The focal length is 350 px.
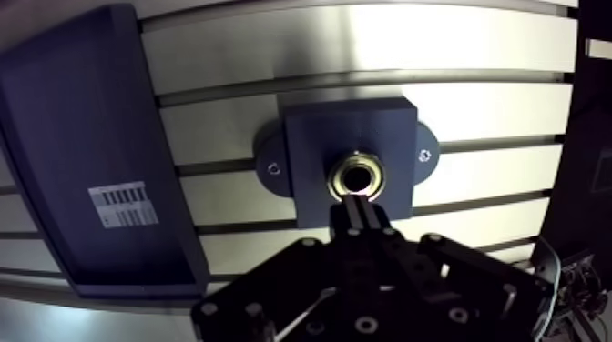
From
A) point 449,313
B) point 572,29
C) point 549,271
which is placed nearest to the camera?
point 449,313

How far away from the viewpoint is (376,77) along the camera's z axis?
0.670ft

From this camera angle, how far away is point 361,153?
193 mm

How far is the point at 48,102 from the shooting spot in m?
0.197

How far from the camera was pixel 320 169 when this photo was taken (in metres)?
0.200

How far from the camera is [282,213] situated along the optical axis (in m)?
0.245

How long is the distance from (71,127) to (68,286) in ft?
0.599

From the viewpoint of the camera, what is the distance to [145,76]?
0.628 feet

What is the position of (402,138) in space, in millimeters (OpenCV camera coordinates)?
(62, -20, 191)

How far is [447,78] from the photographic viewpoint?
0.670 feet

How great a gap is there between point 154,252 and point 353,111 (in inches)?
7.20

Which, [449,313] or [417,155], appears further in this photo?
[417,155]

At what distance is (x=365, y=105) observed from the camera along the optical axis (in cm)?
19.3

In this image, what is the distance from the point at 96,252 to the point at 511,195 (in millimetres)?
346

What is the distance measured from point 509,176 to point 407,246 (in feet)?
0.543

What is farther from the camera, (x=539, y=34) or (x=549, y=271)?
(x=549, y=271)

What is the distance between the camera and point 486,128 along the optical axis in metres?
0.214

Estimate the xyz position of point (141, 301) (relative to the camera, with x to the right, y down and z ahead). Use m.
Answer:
(-0.137, 0.115, 0.280)

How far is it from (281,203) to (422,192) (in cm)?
10.0

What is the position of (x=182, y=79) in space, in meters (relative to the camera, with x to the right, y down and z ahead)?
(-0.067, -0.058, 0.200)

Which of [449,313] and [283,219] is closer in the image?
[449,313]

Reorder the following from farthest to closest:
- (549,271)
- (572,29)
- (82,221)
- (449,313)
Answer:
(549,271) > (82,221) > (572,29) > (449,313)

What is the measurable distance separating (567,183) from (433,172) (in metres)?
1.591
